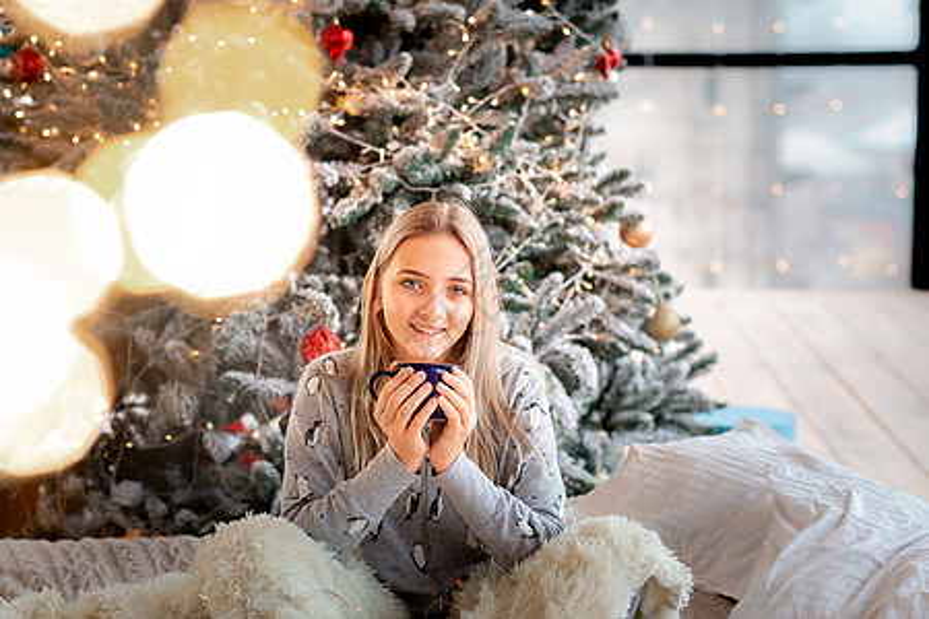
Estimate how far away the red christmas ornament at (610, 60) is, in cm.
332.8
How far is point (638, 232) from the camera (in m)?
3.166
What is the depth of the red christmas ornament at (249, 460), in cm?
290.3
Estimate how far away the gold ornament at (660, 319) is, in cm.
329.1
